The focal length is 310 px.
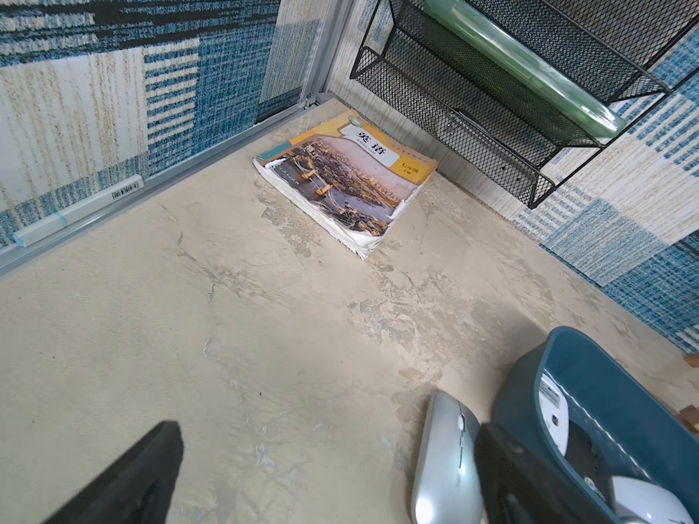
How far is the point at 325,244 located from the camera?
35.7 centimetres

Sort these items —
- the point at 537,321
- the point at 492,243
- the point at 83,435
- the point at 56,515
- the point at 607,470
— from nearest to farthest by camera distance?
the point at 56,515, the point at 83,435, the point at 607,470, the point at 537,321, the point at 492,243

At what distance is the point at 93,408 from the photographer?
7.69 inches

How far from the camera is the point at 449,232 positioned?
471 mm

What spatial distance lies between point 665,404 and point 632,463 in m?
0.154

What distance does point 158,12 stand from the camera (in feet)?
0.887

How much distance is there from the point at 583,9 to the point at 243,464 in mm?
586

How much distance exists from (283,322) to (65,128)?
0.801 ft

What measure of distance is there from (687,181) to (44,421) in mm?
744

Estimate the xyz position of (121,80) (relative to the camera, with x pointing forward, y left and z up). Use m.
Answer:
(0.275, 0.209, 0.156)

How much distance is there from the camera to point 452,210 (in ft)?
1.671

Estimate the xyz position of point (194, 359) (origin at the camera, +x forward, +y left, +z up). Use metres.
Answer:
(0.235, 0.119, -0.070)

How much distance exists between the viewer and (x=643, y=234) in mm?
522

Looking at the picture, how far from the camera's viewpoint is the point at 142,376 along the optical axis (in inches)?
8.49

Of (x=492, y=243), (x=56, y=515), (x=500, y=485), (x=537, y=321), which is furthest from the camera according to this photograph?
(x=492, y=243)

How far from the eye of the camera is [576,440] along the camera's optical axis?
318 millimetres

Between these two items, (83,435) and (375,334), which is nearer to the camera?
(83,435)

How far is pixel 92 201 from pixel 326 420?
30.7 centimetres

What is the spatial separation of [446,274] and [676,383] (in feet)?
1.282

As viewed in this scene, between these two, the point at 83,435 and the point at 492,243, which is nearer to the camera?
the point at 83,435

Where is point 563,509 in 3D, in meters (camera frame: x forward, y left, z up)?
(0.066, -0.043, -0.046)

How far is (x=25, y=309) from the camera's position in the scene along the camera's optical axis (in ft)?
0.682

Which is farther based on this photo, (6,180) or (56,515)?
(6,180)
